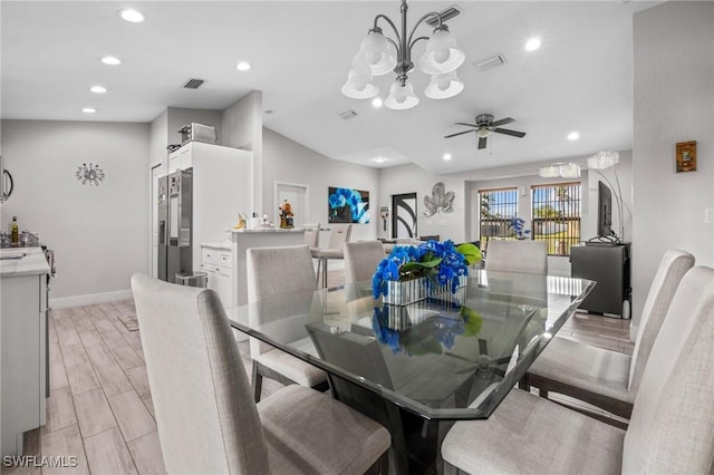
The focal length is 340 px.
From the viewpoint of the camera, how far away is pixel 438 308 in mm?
1608

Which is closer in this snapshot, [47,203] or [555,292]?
[555,292]

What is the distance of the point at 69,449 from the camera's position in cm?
164

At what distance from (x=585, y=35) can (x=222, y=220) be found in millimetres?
4548

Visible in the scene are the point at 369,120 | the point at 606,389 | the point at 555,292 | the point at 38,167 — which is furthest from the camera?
the point at 369,120

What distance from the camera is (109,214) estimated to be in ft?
16.1

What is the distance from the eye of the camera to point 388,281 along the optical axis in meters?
1.63

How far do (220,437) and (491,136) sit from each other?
258 inches

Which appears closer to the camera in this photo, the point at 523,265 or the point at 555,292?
the point at 555,292

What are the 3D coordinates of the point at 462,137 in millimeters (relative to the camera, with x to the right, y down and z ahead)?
(1946, -1843, 6348)

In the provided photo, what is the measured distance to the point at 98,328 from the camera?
358 centimetres

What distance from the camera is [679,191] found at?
2.90 meters

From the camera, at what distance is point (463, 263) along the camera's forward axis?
1.74 metres

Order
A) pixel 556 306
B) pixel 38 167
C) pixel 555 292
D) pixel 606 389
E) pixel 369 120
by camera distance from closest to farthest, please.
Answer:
pixel 606 389, pixel 556 306, pixel 555 292, pixel 38 167, pixel 369 120

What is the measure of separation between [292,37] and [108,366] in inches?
123

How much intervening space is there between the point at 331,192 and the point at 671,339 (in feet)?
25.3

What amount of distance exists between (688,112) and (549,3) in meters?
1.49

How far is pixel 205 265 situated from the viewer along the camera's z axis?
3.78m

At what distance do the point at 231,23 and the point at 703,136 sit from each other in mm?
3952

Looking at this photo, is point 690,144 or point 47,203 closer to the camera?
point 690,144

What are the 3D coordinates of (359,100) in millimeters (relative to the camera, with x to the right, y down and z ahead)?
(42, -2038, 5129)

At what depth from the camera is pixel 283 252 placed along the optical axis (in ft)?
6.44

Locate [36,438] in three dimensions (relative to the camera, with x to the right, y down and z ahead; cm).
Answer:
(-161, 101, 172)
